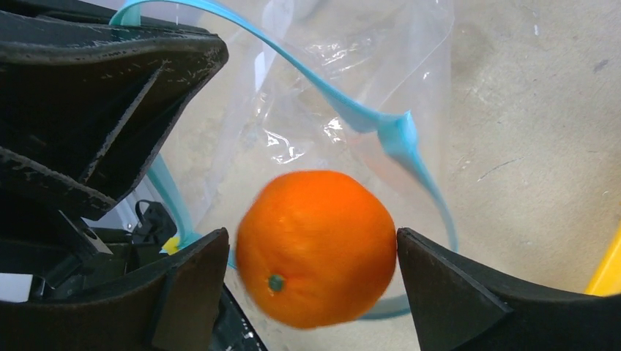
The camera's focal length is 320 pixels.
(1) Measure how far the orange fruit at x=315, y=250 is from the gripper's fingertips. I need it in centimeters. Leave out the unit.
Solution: 3.0
